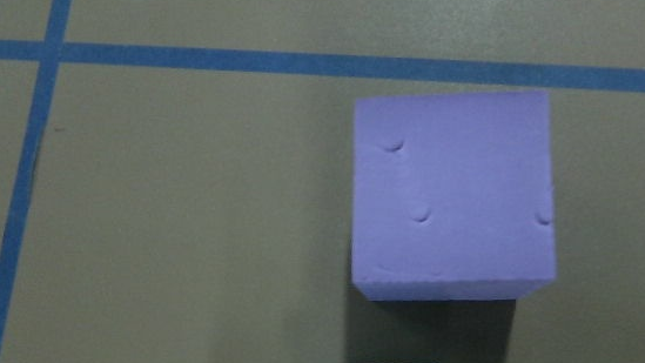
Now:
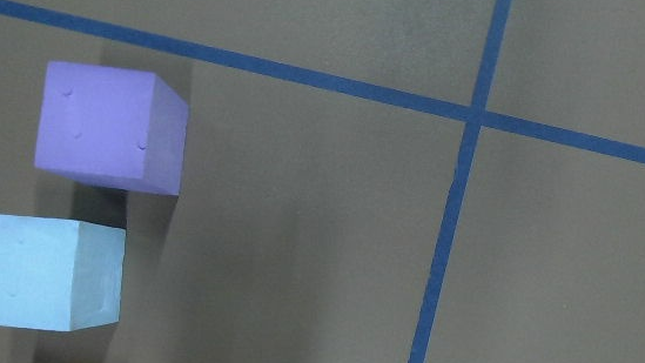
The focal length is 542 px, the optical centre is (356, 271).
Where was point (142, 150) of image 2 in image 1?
[547, 227]
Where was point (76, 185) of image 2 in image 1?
[350, 302]
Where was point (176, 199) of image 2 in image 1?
[515, 305]
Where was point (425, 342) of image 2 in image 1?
out of view
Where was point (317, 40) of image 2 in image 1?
out of view
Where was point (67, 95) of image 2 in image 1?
[395, 151]
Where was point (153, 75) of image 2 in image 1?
[544, 96]
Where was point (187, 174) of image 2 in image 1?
hidden
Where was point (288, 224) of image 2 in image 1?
out of view
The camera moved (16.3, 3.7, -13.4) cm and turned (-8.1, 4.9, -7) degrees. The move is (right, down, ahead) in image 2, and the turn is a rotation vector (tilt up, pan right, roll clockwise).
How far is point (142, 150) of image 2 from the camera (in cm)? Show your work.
Match in image 1: (547, 227)
Lens distortion: small
Corrected for the turn = (547, 227) rotated by (8.1, -4.9, 7) degrees = (508, 172)
Parallax in x = 508 - 142 = 366 px
Pixels from centre = 508 - 356 = 152 px
Depth = (focal length · move right - pixels from centre · move ahead) / parallax = (542 · 16.3 - 152 · (-13.4)) / 366 = (8834.6 - (-2036.8)) / 366 = 10871.4 / 366 = 29.7 cm
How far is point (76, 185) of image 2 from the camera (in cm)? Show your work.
Match in image 1: (350, 302)
Lens distortion: small
Corrected for the turn = (350, 302) rotated by (8.1, -4.9, 7) degrees = (304, 222)
Parallax in x = 304 - 76 = 228 px
Pixels from centre = 304 - 356 = -52 px
Depth = (focal length · move right - pixels from centre · move ahead) / parallax = (542 · 16.3 - (-52) · (-13.4)) / 228 = (8834.6 - 696.8) / 228 = 8137.8 / 228 = 35.7 cm
